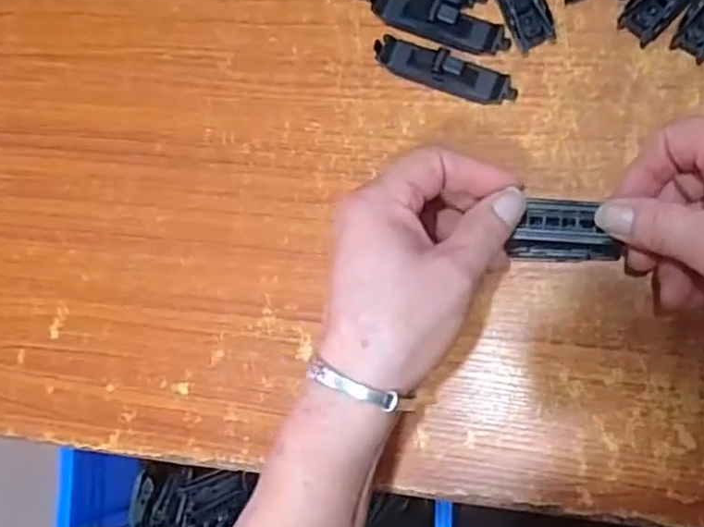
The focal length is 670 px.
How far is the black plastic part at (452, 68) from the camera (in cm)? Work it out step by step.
Edge pixels: (373, 47), (516, 95)
Real size ≈ 8.4 cm
Apparent size = sqrt((516 - 373)^2 + (95 - 47)^2) = 151 px
Depth = focal length * real size / apparent size = 670 * 8.4 / 151 = 37.3 cm
